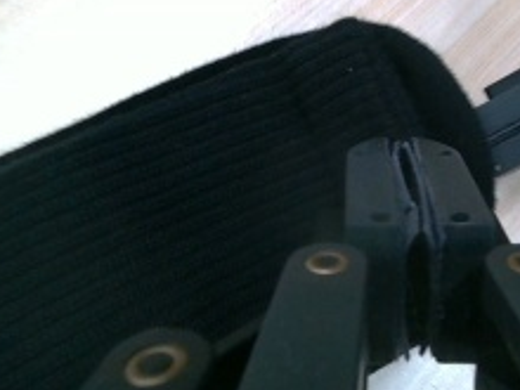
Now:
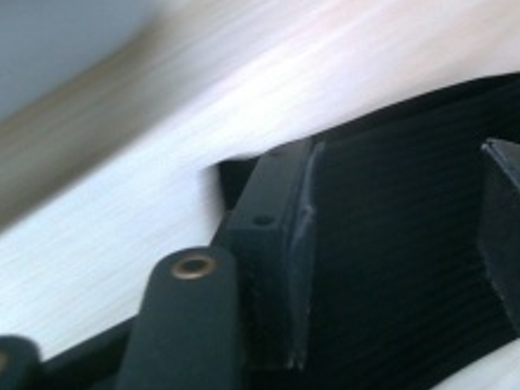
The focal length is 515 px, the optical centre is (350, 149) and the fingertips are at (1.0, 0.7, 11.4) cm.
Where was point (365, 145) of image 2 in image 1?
[101, 142]
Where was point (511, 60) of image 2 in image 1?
[341, 10]
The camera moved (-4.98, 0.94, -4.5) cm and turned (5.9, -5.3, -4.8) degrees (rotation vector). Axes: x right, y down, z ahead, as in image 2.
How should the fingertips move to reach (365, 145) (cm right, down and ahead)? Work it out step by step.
Same point in image 1: (101, 142)
Lens distortion: small
Corrected for the turn = (101, 142) rotated by (-5.9, 5.3, 4.8) degrees = (156, 176)
Parallax in x = 156 - 365 = -209 px
Pixels from centre = 156 - 350 = -194 px
Depth = (focal length * move right - pixels from centre * move ahead) / parallax = (515 * (-4.98) - (-194) * (-4.5)) / (-209) = (-2564.7 - 873) / (-209) = -3437.7 / (-209) = 16.4 cm
Right of the camera = (x - centre x) * depth / focal length = (365 - 350) * 16.4 / 515 = 0.5 cm
Down from the camera = (y - centre y) * depth / focal length = (145 - 149) * 16.4 / 515 = -0.1 cm
Offset = (right, down, depth) - fingertips = (0.5, -0.1, 16.4) - (1.0, 0.7, 11.4) = (-0.5, -0.8, 5.0) cm
Would closing now pinch that exact spot? no
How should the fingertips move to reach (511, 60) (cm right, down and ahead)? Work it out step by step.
Same point in image 1: (341, 10)
Lens distortion: small
Corrected for the turn = (341, 10) rotated by (-5.9, 5.3, 4.8) degrees = (398, 67)
Parallax in x = 398 - 511 = -113 px
Pixels from centre = 398 - 350 = 48 px
Depth = (focal length * move right - pixels from centre * move ahead) / parallax = (515 * (-4.98) - 48 * (-4.5)) / (-113) = (-2564.7 - (-216)) / (-113) = -2348.7 / (-113) = 20.8 cm
Right of the camera = (x - centre x) * depth / focal length = (511 - 350) * 20.8 / 515 = 6.5 cm
Down from the camera = (y - centre y) * depth / focal length = (60 - 149) * 20.8 / 515 = -3.6 cm
Offset = (right, down, depth) - fingertips = (6.5, -3.6, 20.8) - (1.0, 0.7, 11.4) = (5.5, -4.3, 9.4) cm
Would closing now pinch that exact spot? no
